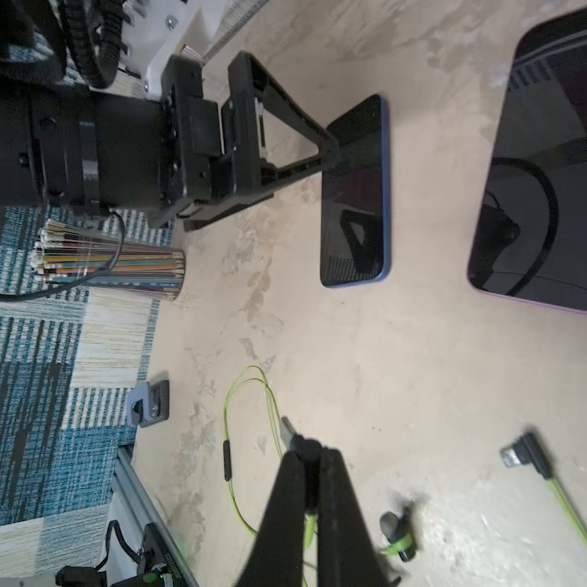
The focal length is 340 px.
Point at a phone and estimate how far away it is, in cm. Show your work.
Position in the image: (354, 229)
Opposite edges: (354, 107), (355, 284)
Size in the image = √((355 - 354)² + (284 - 107)²) = 177 px
Physical size ≈ 15.1 cm
Depth = focal length × physical size / size in the image = 340 × 15.1 / 177 = 29.0 cm
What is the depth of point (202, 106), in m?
0.175
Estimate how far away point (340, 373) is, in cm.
28.2
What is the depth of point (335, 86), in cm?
34.7
